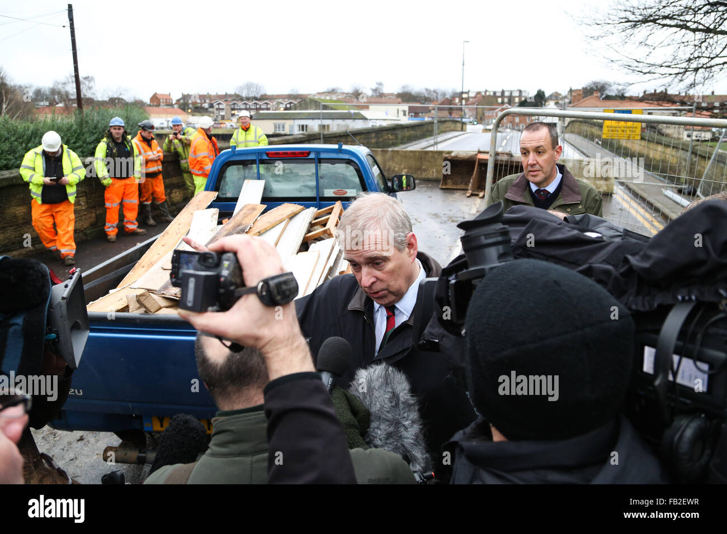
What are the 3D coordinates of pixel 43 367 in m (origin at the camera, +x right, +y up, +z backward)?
(-1.25, -0.39, -1.98)

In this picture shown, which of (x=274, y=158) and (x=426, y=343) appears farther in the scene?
(x=274, y=158)

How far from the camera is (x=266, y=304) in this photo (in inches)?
42.9

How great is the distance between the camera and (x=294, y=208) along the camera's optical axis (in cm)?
502

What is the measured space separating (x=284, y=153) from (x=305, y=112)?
15.7 meters

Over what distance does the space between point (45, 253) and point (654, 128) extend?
33.0ft

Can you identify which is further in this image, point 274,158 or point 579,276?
point 274,158

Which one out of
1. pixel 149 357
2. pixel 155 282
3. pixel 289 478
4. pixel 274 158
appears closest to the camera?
pixel 289 478

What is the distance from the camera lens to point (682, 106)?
40.6 ft

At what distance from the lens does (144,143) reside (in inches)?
432

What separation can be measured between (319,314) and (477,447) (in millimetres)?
1640

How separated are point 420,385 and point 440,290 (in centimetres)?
93

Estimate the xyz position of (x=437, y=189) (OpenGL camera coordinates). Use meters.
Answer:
(2.26, 2.36, -15.51)

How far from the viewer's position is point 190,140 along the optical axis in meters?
12.4

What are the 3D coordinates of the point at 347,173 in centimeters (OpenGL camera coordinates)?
(-18, 100, -544)

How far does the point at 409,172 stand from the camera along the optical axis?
56.1 feet

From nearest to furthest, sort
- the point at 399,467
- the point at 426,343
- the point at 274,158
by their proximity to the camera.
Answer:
the point at 399,467, the point at 426,343, the point at 274,158

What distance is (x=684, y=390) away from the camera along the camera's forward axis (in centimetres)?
102

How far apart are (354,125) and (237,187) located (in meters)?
17.2

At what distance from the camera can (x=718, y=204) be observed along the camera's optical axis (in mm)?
1055

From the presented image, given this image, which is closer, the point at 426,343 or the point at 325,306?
the point at 426,343

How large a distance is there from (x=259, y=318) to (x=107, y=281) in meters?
3.59

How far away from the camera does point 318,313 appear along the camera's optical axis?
2.69 metres
